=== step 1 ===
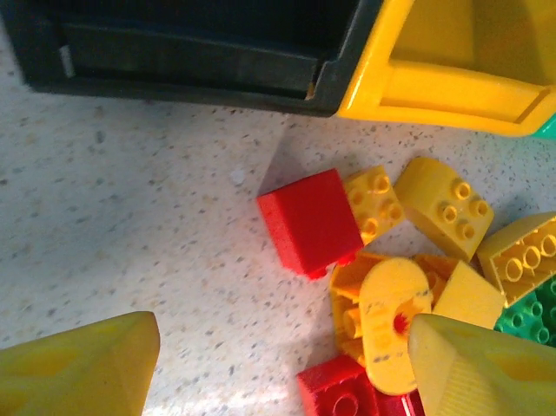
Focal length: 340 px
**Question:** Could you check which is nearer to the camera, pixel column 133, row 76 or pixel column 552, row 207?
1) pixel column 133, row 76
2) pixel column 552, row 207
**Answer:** 1)

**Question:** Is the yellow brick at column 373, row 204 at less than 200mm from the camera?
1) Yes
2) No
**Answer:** 1)

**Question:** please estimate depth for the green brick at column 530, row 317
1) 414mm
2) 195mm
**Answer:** 2)

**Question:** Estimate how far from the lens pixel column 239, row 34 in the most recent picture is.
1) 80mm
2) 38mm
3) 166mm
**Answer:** 3)

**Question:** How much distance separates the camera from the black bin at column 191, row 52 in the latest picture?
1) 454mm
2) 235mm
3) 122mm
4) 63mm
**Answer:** 3)

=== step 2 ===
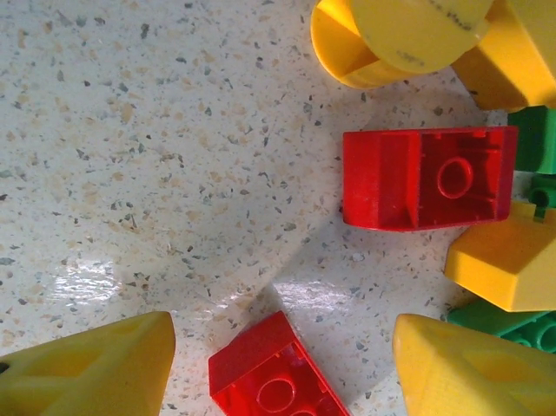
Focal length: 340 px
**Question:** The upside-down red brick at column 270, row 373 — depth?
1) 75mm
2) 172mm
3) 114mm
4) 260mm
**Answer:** 3)

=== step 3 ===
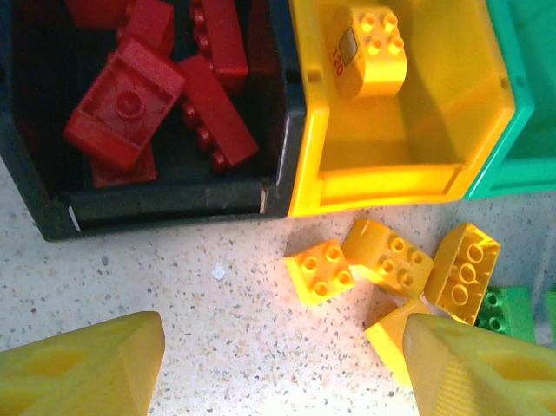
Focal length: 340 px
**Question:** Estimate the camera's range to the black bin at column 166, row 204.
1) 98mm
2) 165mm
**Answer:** 2)

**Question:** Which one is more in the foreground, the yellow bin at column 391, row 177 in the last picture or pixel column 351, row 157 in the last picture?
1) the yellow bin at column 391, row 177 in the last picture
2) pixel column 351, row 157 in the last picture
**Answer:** 1)

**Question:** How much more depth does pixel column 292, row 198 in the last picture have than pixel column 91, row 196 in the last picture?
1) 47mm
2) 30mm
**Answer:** 2)

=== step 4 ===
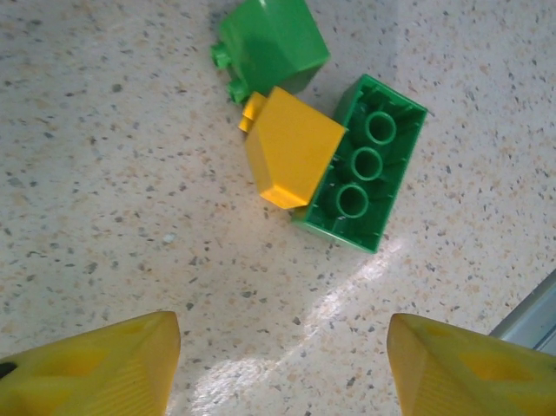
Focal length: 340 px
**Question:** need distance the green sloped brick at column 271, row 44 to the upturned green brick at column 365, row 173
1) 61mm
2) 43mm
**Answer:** 1)

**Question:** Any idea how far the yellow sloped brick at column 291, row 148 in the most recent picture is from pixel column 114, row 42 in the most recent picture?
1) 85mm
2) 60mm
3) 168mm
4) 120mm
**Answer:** 1)

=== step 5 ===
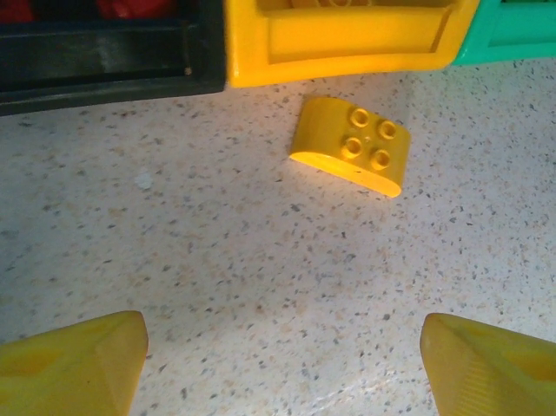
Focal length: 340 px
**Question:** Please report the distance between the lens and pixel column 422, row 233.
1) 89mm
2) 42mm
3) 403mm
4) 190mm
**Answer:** 4)

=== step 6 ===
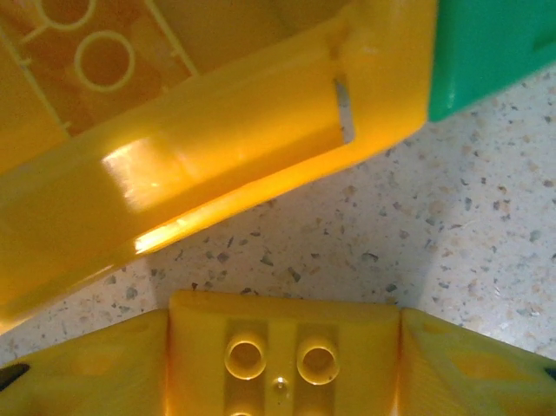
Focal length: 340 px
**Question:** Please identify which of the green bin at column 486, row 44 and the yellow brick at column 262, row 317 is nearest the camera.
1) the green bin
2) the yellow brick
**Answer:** 1)

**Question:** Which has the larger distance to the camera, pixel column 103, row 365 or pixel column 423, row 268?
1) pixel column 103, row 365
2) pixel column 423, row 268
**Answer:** 2)

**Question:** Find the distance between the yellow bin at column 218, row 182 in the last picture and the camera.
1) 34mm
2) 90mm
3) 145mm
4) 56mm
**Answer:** 4)

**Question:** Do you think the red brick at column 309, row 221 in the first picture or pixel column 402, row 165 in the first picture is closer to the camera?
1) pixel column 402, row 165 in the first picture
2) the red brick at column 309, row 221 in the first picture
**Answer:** 2)

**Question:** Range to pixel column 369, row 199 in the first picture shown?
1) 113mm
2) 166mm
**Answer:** 2)

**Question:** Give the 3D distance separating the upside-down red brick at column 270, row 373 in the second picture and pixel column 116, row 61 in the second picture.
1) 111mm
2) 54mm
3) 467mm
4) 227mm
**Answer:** 1)

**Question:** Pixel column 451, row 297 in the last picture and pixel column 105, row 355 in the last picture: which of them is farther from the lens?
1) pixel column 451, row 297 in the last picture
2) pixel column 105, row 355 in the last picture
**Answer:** 1)

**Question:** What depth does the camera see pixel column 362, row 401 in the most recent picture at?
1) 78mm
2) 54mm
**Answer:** 1)

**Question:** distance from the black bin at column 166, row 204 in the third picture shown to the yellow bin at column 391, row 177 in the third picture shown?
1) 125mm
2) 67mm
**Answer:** 1)

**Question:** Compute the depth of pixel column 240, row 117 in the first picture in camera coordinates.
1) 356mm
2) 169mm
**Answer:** 2)

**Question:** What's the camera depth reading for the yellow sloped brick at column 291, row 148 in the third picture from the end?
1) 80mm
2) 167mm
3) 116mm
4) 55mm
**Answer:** 3)

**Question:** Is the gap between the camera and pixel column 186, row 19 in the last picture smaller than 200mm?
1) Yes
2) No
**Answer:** 1)

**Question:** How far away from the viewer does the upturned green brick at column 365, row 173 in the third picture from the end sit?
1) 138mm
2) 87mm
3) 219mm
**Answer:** 1)

